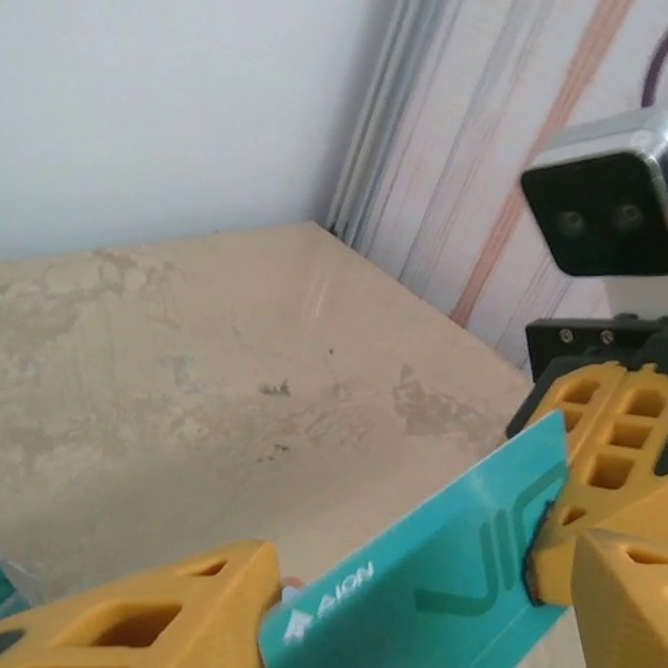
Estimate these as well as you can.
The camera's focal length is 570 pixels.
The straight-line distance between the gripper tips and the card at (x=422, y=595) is 1.6 cm.
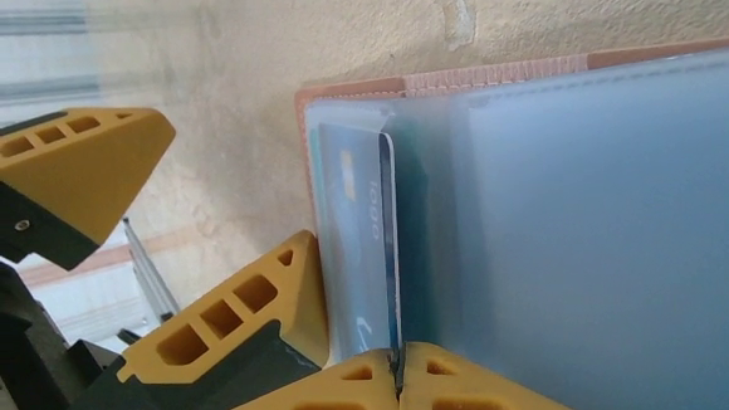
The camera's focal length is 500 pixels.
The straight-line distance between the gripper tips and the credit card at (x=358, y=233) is 4.2 cm.
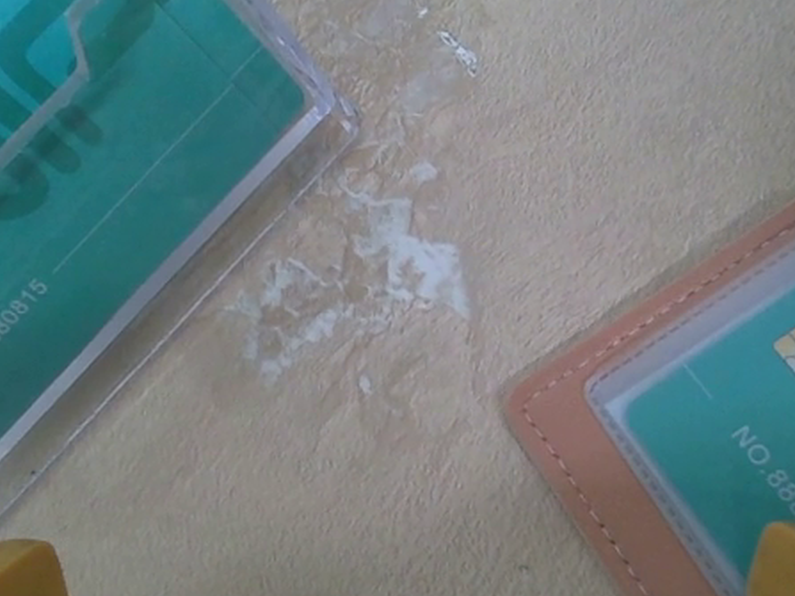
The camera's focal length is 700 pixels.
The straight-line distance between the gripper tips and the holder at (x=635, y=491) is 3.8 cm.
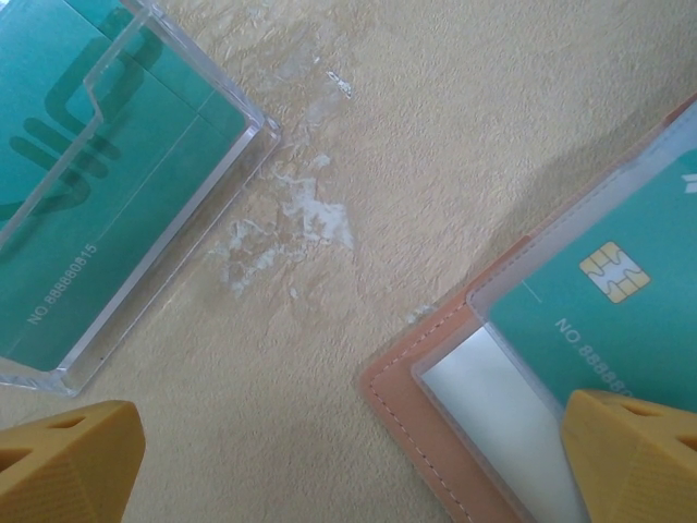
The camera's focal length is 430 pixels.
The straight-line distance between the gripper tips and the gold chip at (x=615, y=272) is 6.6 cm.
